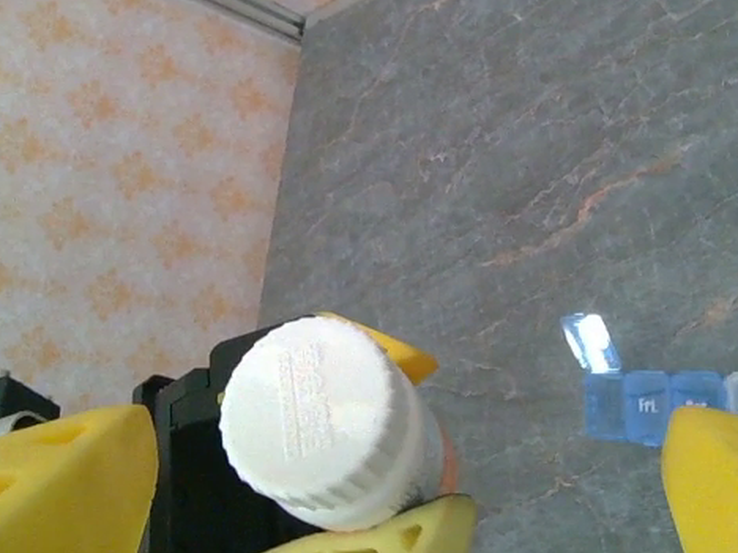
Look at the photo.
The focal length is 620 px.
Input: How far does the bottle sit to either side of the jaws?
Output: Left: 0.7 inches
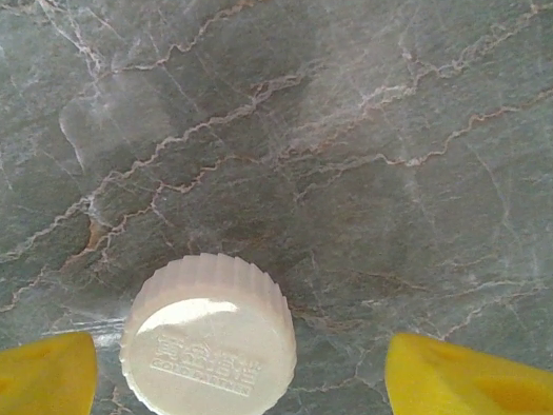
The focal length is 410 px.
Input: How far does the white ribbed bottle cap seen at x=208, y=339 sit to either side of the jaws?
Output: Left: 0.3 inches
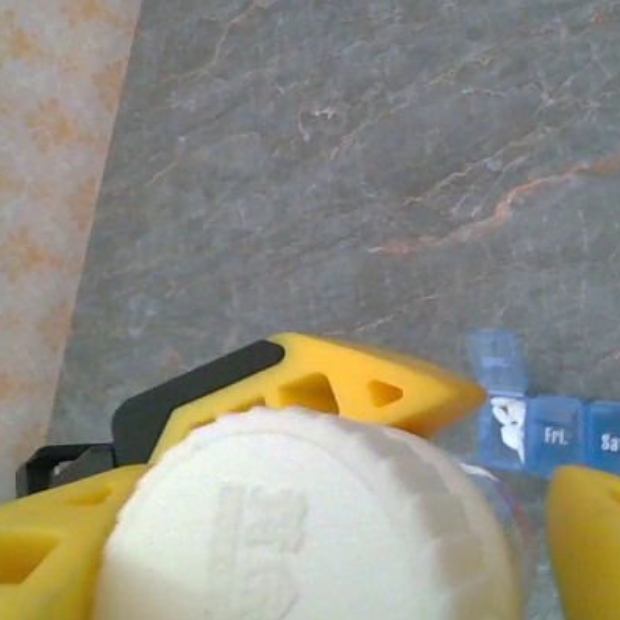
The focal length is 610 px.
Input: How far does the organiser seen at x=614, y=441 sit to either side of the jaws?
A: right: 4.7 inches B: left: 4.7 inches
Output: A: right: 4.7 inches
